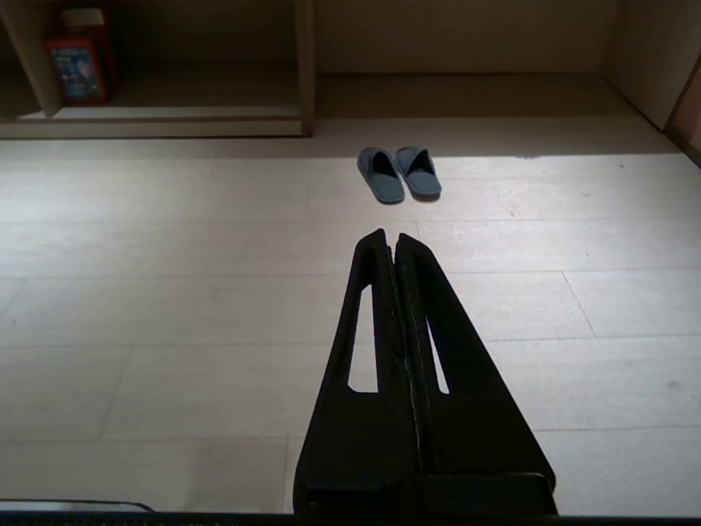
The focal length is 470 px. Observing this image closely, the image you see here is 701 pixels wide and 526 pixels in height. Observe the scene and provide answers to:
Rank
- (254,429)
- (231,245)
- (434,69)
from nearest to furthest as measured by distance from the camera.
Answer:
(254,429) < (231,245) < (434,69)

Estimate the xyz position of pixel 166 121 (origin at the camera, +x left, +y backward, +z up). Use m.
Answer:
(0.580, -1.486, 0.446)

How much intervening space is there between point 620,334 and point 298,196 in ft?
2.75

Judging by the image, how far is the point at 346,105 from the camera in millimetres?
1705

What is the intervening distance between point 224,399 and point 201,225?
51.9cm

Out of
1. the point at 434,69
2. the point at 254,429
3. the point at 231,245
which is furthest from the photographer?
the point at 434,69

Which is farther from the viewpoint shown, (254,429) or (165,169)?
(165,169)

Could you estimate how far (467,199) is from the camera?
128.3 cm

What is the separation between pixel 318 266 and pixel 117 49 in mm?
1240

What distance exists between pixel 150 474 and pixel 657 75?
73.79 inches

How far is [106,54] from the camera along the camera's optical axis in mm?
1563

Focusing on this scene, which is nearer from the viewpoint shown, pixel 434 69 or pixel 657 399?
pixel 657 399

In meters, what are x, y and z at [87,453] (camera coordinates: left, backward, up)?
(0.424, -0.757, -0.307)

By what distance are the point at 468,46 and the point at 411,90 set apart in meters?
0.32

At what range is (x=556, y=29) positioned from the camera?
1.82 metres

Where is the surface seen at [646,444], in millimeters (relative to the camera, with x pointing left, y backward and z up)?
(-491, -765, -301)

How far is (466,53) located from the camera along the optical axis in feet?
6.18

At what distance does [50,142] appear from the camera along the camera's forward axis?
4.926ft

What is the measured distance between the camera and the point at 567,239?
1161 millimetres

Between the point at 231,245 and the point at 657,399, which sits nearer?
the point at 657,399

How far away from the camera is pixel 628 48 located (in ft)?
5.69

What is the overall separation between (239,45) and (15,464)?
1573mm

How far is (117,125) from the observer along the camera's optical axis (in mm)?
1490
